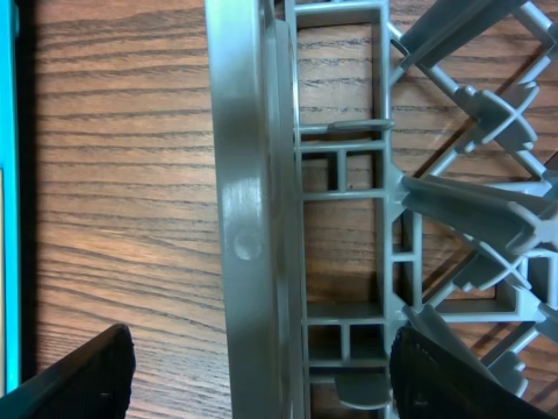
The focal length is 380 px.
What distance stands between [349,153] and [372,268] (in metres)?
0.052

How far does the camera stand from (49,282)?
0.182m

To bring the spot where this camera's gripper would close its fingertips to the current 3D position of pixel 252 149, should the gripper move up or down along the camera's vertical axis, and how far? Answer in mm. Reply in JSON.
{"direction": "up", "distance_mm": 45}

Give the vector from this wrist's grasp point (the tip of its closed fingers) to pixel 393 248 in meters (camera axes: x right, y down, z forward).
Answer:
(0.052, -0.018, 0.064)

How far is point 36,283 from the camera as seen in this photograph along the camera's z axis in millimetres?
182

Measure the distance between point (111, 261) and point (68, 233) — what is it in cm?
2.5

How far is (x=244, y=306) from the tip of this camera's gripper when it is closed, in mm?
30

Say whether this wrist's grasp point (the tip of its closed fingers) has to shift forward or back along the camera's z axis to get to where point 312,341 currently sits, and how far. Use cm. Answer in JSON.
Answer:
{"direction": "forward", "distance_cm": 7.2}

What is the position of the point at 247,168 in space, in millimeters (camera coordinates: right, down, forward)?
(-6, -7, 67)

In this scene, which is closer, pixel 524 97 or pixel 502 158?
pixel 524 97

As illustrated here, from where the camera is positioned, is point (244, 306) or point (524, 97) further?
point (524, 97)

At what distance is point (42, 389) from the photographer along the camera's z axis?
6.0 centimetres

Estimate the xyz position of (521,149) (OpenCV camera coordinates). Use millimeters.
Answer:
(89, -22, 142)

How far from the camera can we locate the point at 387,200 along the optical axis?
0.151 metres

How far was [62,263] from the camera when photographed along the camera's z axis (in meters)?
0.180

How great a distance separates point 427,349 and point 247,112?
6.0 centimetres

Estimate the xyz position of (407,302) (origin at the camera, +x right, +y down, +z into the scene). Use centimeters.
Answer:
(5.3, 3.8, 15.9)

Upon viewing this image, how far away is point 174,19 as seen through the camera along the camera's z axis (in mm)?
161

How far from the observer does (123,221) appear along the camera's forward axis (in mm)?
175

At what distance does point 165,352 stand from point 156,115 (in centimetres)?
11.3

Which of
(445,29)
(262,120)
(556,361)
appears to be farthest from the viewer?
(556,361)

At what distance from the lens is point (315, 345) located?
0.165 meters

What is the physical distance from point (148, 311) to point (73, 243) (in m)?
0.049

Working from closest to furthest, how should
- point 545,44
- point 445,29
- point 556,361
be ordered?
1. point 445,29
2. point 545,44
3. point 556,361

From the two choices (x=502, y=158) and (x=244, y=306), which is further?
(x=502, y=158)

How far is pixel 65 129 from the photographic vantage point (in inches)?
6.72
